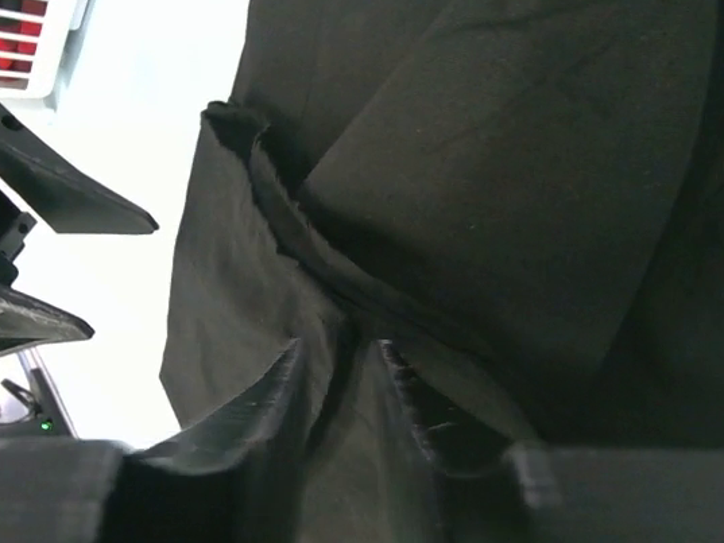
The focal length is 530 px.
Between the spot at 188,167 and the spot at 568,330, the one more in the foreground is the spot at 568,330.
Between the spot at 510,42 and the spot at 116,326, the one more in the foreground is the spot at 510,42.
Between the spot at 612,317 and the spot at 100,294, the one more in the foreground is the spot at 612,317.
Going straight from the spot at 510,42 to the spot at 677,84 covers 4.6 cm.
The spot at 677,84 lies at roughly 13.6 cm from the camera.
